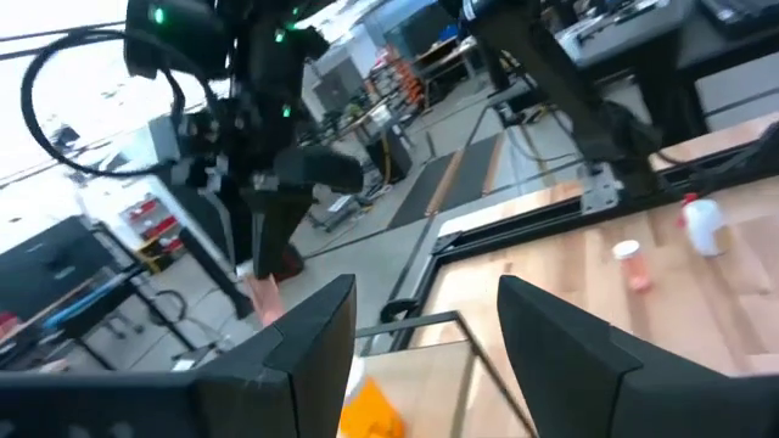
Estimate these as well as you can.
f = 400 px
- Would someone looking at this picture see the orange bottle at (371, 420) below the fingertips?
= yes
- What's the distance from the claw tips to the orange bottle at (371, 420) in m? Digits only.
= 0.204
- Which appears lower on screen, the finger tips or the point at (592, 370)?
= the point at (592, 370)
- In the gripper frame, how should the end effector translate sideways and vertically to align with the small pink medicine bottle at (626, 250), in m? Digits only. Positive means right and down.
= (0.259, 0.129)
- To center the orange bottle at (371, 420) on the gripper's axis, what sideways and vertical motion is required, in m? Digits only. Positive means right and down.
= (-0.025, 0.167)
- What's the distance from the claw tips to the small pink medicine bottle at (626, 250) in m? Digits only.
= 0.431
